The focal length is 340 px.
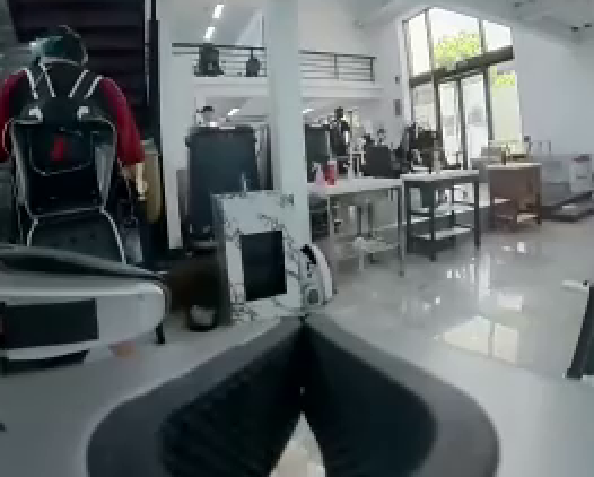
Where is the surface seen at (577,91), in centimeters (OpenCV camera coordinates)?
(440.8, -204.0, 403.9)

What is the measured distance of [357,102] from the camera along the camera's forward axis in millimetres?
5401

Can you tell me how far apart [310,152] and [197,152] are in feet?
3.222

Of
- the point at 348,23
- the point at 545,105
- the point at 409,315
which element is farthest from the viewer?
the point at 348,23

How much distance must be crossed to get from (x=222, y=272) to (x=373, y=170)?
248.9 cm

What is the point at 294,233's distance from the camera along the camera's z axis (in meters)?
2.293

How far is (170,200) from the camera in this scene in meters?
2.743

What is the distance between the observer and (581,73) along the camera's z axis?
12.778ft

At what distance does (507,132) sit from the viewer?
15.995 feet

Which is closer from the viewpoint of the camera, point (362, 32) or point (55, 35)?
point (55, 35)

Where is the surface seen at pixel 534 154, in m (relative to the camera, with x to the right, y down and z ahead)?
(3.945, -1.208, 4.839)

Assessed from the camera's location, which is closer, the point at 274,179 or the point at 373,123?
the point at 274,179

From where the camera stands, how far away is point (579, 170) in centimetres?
439.7

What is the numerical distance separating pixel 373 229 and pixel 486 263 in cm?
112.3

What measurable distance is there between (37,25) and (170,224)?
2353 mm

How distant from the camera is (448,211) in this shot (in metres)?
3.608

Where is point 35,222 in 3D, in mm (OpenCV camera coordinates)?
(-926, -12, 1053)

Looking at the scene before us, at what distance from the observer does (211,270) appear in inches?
102.81

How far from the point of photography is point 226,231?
2.119m

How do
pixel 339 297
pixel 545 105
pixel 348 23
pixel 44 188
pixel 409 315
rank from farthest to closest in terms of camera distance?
1. pixel 348 23
2. pixel 545 105
3. pixel 339 297
4. pixel 409 315
5. pixel 44 188

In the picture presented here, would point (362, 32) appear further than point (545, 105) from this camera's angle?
Yes

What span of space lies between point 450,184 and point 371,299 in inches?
58.50

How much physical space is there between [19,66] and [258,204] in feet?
7.012
